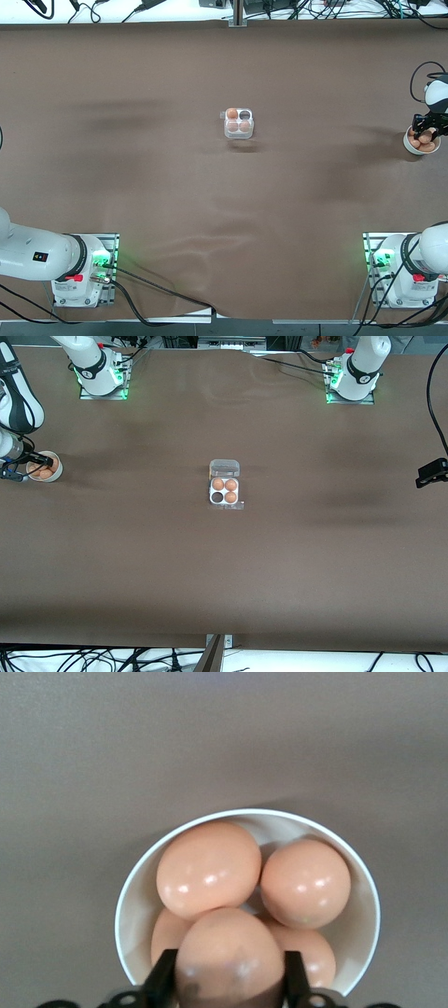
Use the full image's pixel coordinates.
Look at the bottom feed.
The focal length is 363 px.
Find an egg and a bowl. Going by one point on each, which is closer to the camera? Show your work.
Egg: at (230, 977), depth ≈ 12.7 cm
Bowl: at (364, 892), depth ≈ 17.6 cm
Compare the depths: 12.7 < 17.6
Closer to the camera: egg
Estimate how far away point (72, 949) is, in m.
0.208
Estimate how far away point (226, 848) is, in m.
0.154
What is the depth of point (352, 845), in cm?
19.8
